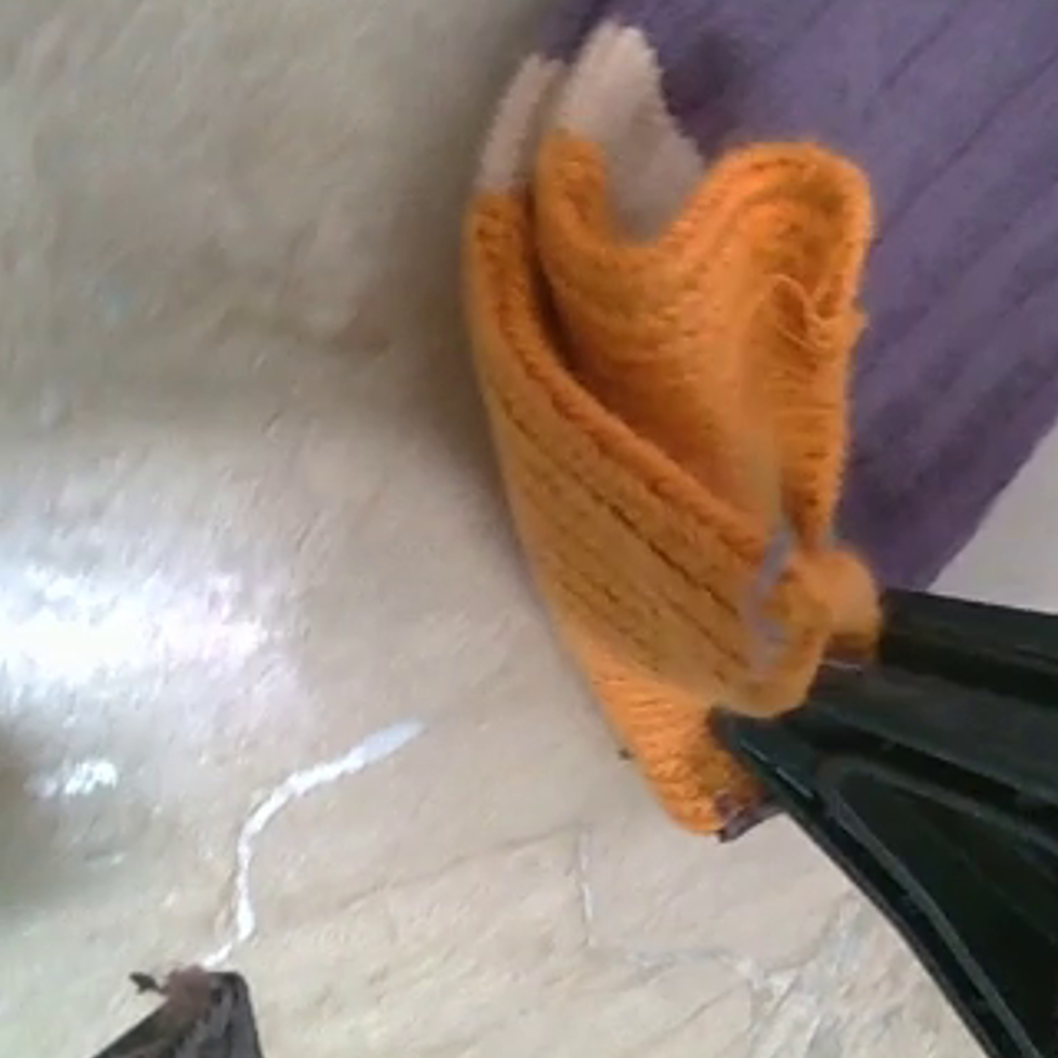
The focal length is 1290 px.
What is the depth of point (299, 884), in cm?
12.3
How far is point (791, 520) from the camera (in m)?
0.113
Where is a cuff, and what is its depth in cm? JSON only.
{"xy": [676, 510], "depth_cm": 10.7}
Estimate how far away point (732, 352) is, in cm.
10.6
